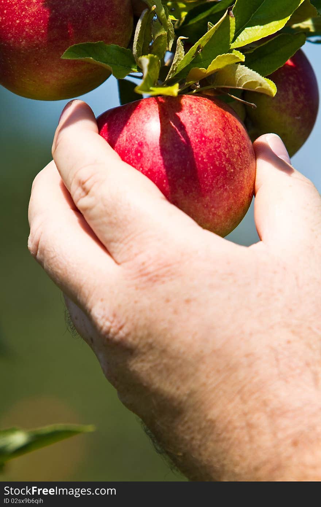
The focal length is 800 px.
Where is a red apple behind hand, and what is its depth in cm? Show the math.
Pixel: (188, 154)
Edge pixels: (122, 106), (251, 200)
Apparent span = √((251 − 122)² + (200 − 106)²) = 160 px
True span ≈ 7.2 cm
Depth = focal length × true span ÷ apparent span = 800 × 7.2 ÷ 160 = 36.0 cm
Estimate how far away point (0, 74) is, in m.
0.39
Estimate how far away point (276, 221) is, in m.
0.36
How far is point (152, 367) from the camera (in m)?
0.33
